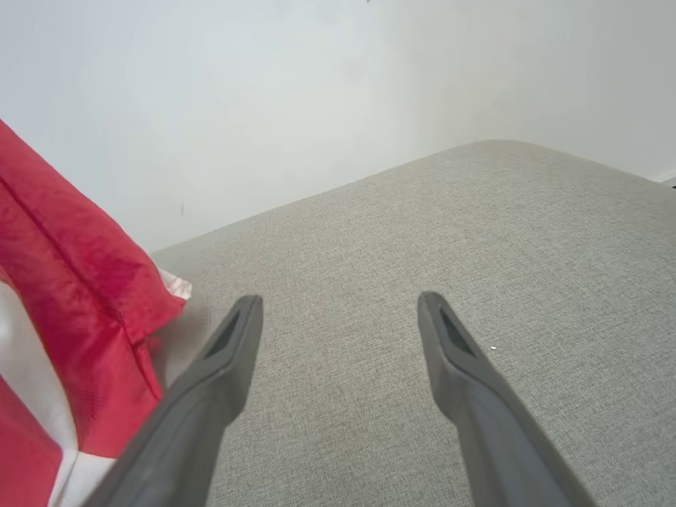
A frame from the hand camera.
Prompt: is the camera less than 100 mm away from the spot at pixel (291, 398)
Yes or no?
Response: No.

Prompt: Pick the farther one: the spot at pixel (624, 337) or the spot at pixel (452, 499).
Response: The spot at pixel (624, 337).

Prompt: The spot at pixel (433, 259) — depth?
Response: 293 mm.

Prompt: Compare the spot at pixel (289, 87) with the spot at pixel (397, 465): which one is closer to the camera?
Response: The spot at pixel (397, 465).

